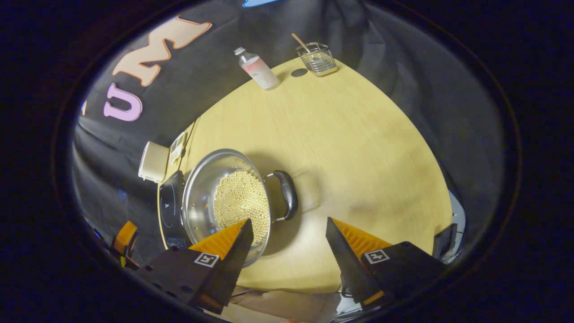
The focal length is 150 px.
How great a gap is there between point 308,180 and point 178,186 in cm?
44.4

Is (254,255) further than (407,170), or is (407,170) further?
(254,255)

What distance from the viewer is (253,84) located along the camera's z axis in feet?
1.527

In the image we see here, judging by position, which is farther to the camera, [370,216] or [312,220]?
[312,220]

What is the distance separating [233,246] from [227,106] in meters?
0.550

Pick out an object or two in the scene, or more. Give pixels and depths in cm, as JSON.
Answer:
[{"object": "pot", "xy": [199, 201], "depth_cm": 32.7}, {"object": "cooktop", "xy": [167, 208], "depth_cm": 39.0}]

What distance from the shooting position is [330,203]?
229 mm

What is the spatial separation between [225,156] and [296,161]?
148 millimetres

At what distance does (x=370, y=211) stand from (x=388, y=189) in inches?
1.98

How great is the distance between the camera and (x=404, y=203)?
0.170 meters

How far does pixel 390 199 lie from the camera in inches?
7.28

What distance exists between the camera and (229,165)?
1.024ft

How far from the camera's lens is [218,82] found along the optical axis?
1.449 ft

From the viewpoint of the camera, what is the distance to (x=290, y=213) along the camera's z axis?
0.178m

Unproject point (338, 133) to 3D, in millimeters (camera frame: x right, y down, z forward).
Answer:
(100, -70, 260)

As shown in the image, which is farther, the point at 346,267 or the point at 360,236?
the point at 360,236

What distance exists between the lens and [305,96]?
328 millimetres

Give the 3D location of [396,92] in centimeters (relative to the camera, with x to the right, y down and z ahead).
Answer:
(58.3, -43.9, 50.4)
